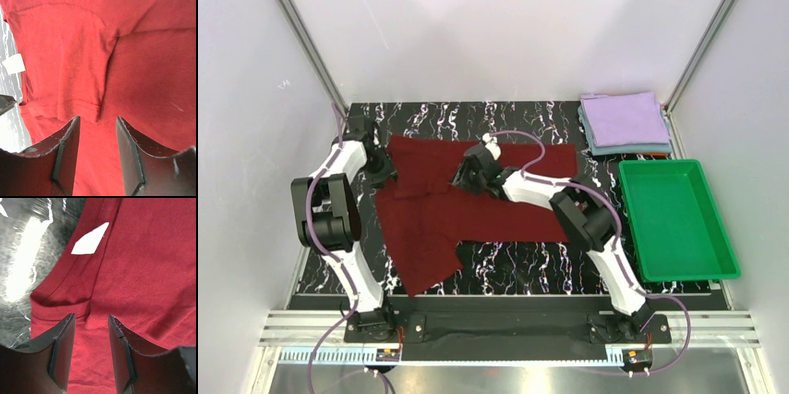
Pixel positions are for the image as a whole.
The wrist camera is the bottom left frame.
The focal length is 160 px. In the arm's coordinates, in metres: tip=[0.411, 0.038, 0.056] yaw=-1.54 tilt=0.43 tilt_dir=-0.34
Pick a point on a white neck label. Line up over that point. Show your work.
White neck label: at (90, 238)
Going straight down, the gripper lands at: (86, 300)
Gap right in the picture ≈ 0.004 m
Gap up in the picture ≈ 0.066 m
Picture right, in the arm's axes = (cos(yaw), sin(yaw)) = (cos(-1.54), sin(-1.54)) = (0.031, -1.000)
Picture up, in the arm's axes = (-sin(yaw), cos(yaw)) = (1.000, 0.031)
Move = gap right × picture right + gap up × picture up = 0.004 × (0.031, -1.000) + 0.066 × (1.000, 0.031) = (0.066, -0.002) m
Goal = tip + move = (0.411, 0.038) + (0.066, -0.002) = (0.477, 0.036) m
Length of the move = √(0.066² + (-0.002)²) = 0.066 m
Lined up to begin with (within 0.02 m)? 0.066 ≥ 0.02, so no
